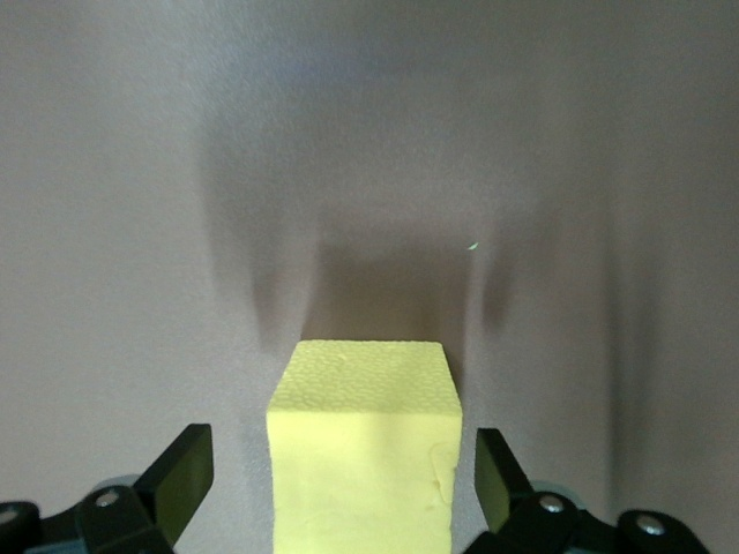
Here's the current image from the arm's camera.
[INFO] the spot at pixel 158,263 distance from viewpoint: 0.18m
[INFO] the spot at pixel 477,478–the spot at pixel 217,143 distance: 0.15m
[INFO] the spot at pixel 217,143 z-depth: 0.17m
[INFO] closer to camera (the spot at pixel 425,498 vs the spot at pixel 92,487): the spot at pixel 425,498
